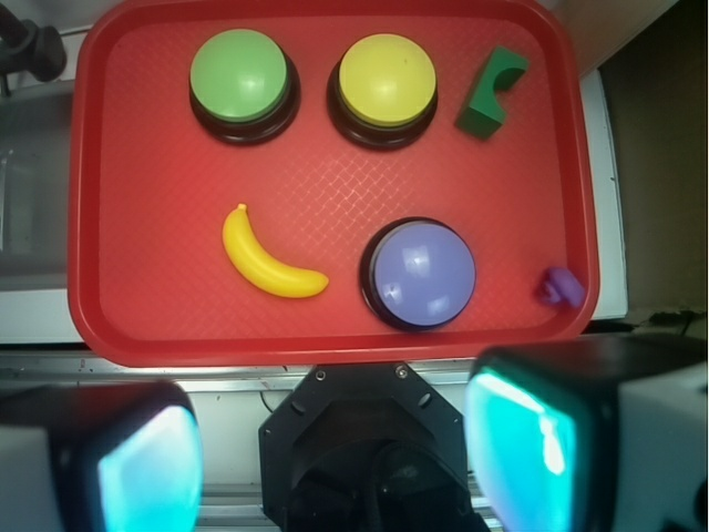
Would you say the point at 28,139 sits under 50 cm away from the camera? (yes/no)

yes

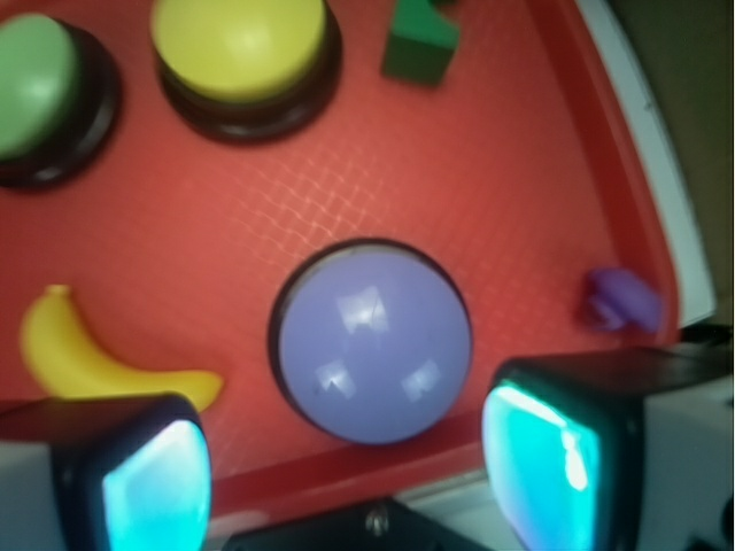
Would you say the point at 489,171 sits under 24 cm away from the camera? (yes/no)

yes

